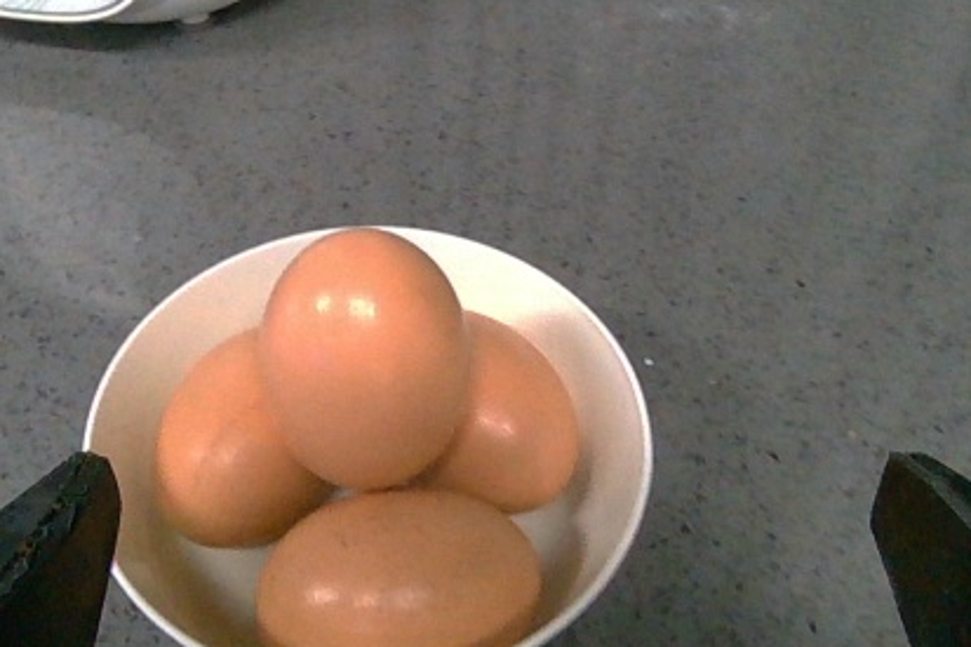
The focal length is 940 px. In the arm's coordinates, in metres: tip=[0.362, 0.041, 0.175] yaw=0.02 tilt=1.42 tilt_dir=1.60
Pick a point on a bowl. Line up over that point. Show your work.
Bowl: pixel (600, 398)
Spot straight below the gripper: below the picture
Gap right in the picture ≈ 0.035 m
Gap up in the picture ≈ 0.081 m
Picture right, in the arm's axes = (cos(yaw), sin(yaw)) = (cos(0.02), sin(0.02)) = (1.000, 0.020)
Picture up, in the arm's axes = (-sin(yaw), cos(yaw)) = (-0.020, 1.000)
Move = gap right · picture right + gap up · picture up = 0.035 · (1.000, 0.020) + 0.081 · (-0.020, 1.000) = (0.033, 0.082) m
Goal = tip + move = (0.362, 0.041) + (0.033, 0.082) = (0.395, 0.123) m
Length of the move = √(0.033² + 0.082²) = 0.088 m
Lined up to begin with (within 0.02 m)? 0.088 ≥ 0.02, so no
